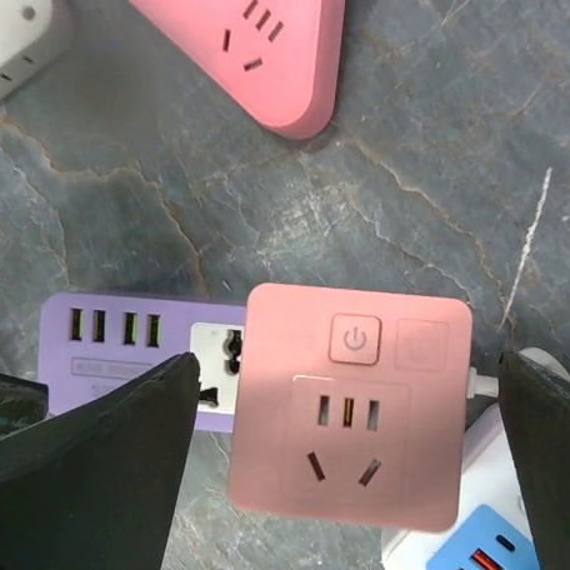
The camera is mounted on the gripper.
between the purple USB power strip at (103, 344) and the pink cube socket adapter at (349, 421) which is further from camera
the purple USB power strip
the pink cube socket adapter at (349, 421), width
about 58 mm
